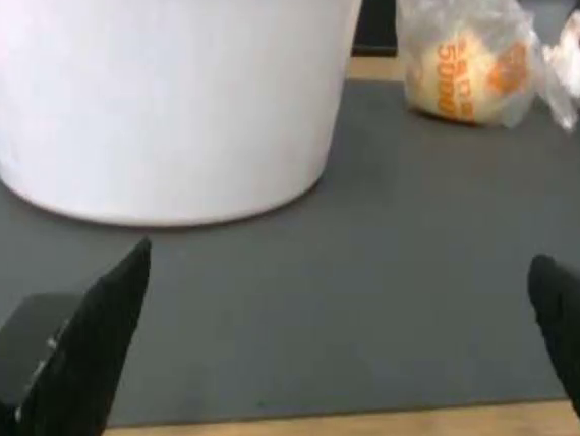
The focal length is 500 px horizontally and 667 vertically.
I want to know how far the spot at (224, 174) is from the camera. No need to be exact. 0.21 metres
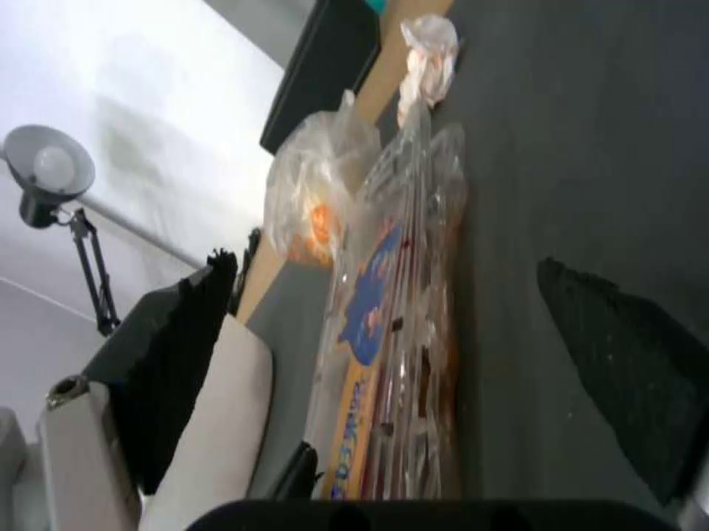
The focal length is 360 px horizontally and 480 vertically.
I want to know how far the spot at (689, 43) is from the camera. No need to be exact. 0.14 metres
